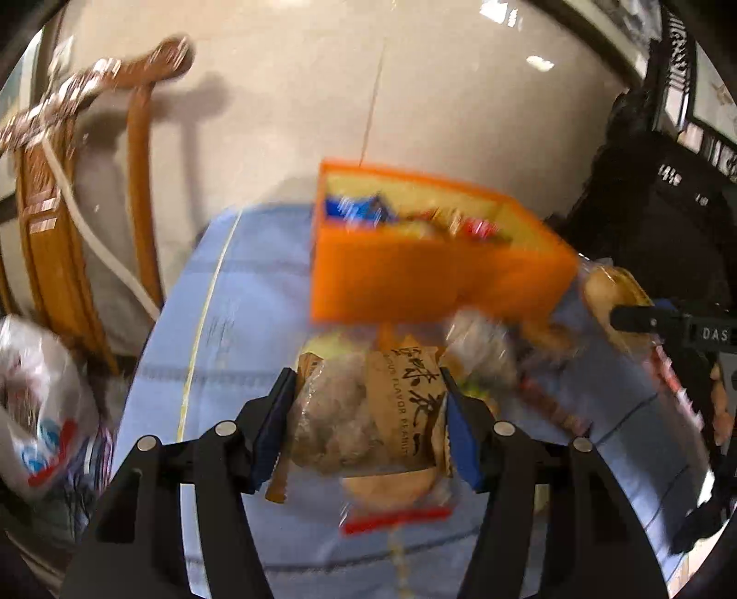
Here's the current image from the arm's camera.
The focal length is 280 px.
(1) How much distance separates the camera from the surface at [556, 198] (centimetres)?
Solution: 49
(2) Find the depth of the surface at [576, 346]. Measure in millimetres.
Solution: 266
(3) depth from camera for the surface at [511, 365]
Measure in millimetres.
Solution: 225
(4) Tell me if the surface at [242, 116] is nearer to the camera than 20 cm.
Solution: Nope
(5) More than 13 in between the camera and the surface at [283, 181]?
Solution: Yep
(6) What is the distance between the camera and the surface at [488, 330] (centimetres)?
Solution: 23
